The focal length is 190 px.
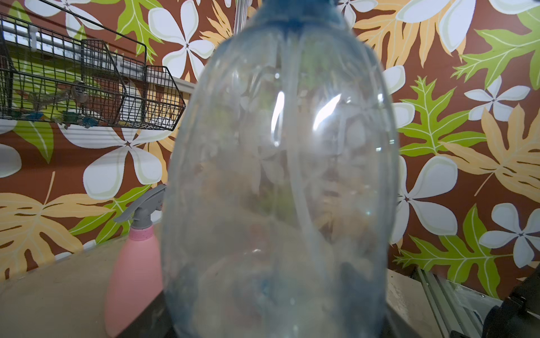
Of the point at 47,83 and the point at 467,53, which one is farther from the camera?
the point at 467,53

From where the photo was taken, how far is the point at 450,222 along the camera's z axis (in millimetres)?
511

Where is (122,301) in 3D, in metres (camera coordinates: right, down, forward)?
(-0.207, 0.178, 0.266)

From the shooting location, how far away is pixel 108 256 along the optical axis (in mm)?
414

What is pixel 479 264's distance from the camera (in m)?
0.495

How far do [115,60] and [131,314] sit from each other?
0.446 metres

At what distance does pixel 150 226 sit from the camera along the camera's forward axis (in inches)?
11.25

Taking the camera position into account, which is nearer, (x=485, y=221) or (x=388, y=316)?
(x=388, y=316)

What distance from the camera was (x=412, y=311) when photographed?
1.358 ft

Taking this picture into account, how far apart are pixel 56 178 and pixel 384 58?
0.832 metres

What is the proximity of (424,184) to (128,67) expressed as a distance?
79.5 centimetres

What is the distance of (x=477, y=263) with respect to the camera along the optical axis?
49.6 cm

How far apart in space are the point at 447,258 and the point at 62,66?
3.234ft

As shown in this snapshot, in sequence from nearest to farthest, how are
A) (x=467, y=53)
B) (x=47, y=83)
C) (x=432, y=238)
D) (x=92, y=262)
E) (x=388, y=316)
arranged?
(x=388, y=316) < (x=47, y=83) < (x=92, y=262) < (x=467, y=53) < (x=432, y=238)

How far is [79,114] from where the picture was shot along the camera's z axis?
11.11 inches

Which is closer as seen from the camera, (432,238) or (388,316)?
(388,316)

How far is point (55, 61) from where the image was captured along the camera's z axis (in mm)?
337

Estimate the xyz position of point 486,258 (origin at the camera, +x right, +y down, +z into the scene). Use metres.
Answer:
(0.562, 0.222, 0.488)

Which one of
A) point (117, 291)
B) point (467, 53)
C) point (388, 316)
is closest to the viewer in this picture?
point (388, 316)

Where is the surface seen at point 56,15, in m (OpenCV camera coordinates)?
(-0.375, -0.251, 0.333)

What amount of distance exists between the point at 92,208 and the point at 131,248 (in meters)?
0.282

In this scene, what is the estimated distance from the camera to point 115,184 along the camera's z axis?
18.78 inches

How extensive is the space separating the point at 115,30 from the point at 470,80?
829mm
